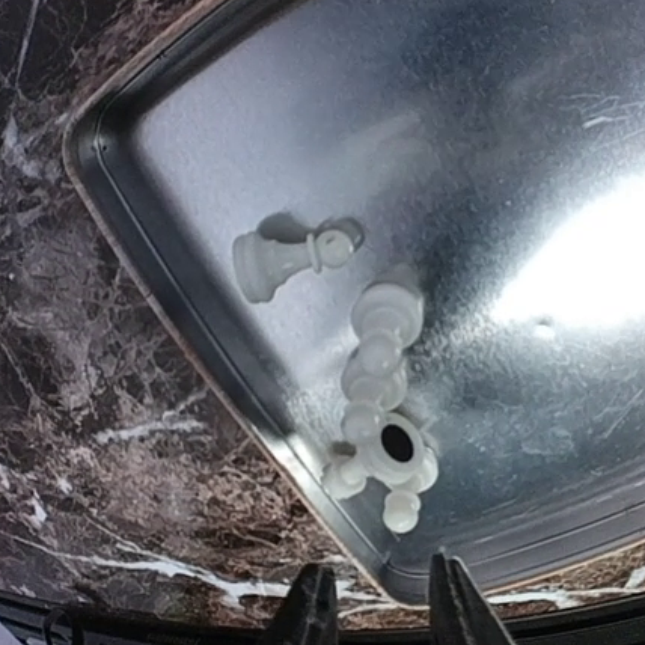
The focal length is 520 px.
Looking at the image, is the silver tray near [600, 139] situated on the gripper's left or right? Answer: right
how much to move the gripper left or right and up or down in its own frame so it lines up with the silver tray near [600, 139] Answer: 4.5 cm to the right, 8.0 cm up
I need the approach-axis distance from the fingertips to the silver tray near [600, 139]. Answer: 3.9 cm
